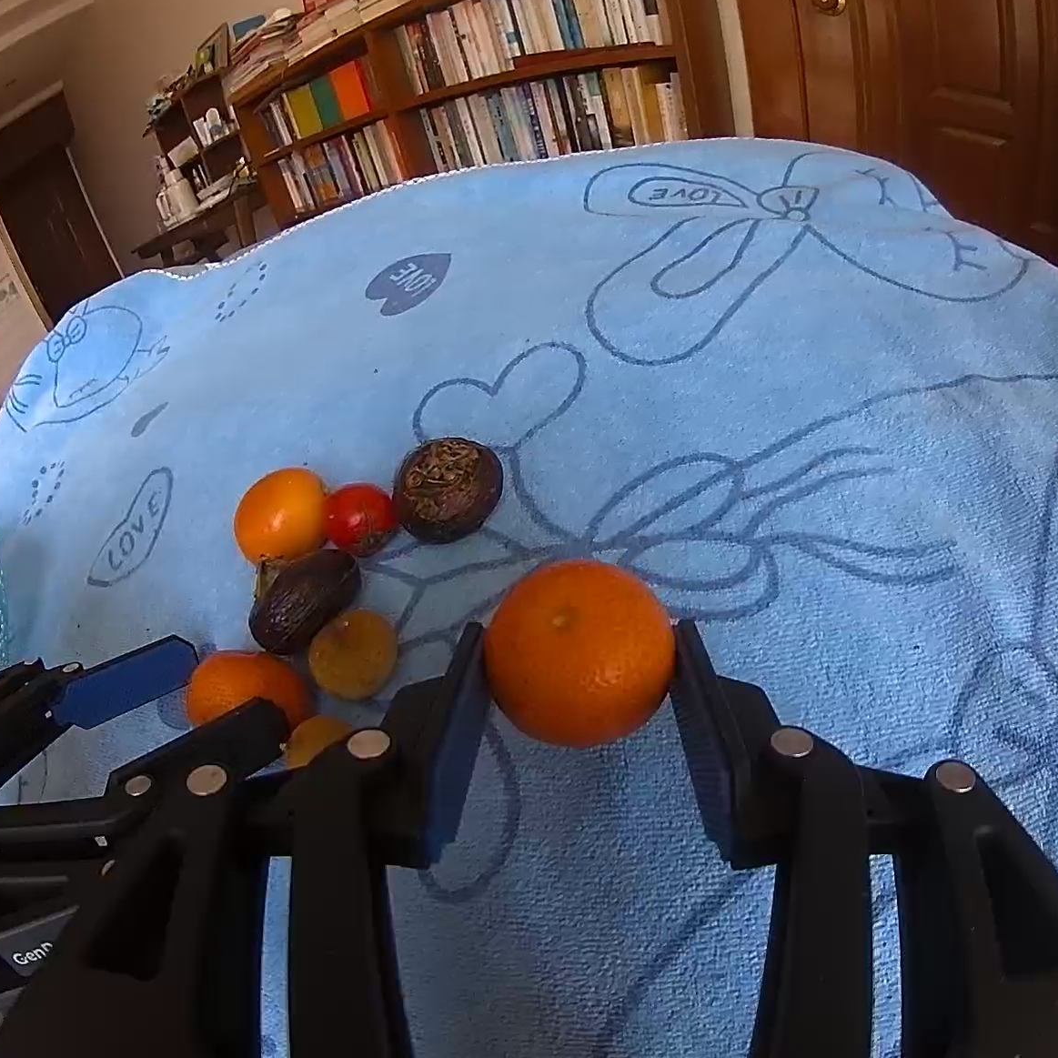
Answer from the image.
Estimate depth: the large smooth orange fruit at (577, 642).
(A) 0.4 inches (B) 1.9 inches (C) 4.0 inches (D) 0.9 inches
C
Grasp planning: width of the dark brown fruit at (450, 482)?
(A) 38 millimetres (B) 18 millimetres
A
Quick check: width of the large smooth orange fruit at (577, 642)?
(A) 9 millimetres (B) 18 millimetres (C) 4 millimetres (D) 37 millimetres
D
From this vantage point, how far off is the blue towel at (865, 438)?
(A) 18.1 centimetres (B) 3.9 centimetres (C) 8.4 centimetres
A
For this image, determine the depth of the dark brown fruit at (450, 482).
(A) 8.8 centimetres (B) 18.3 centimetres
B
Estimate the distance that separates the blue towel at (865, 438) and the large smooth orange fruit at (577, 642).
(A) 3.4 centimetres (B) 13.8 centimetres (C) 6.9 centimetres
B
